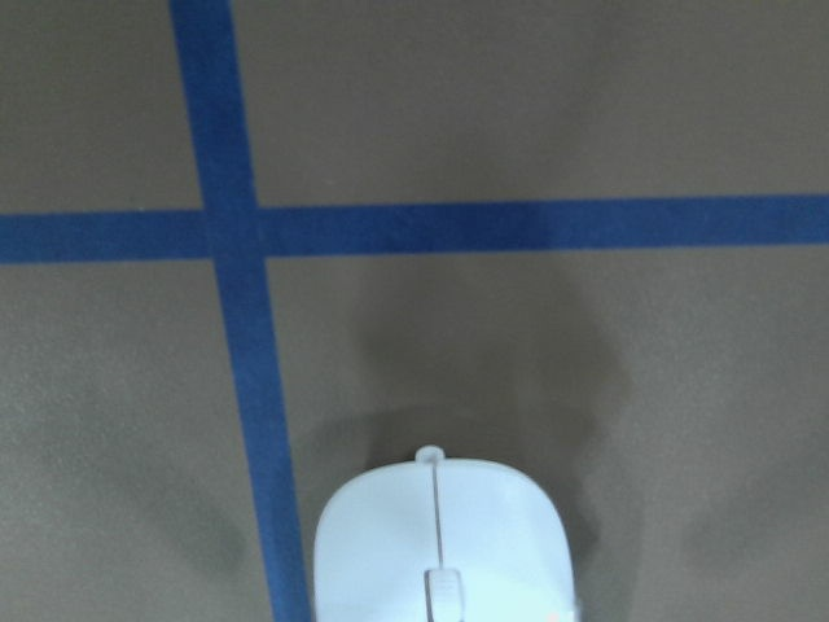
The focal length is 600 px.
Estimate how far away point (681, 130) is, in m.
0.105
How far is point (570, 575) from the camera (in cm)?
13.0
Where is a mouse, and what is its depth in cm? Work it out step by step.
Position in the image: (430, 538)
Endpoints: (316, 533), (565, 533)
Size in pixels = 565 - 316 = 249 px
Real size ≈ 5.3 cm
Distance = focal length · real size / size in pixels = 600 · 5.3 / 249 = 12.8 cm
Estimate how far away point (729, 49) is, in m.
0.099
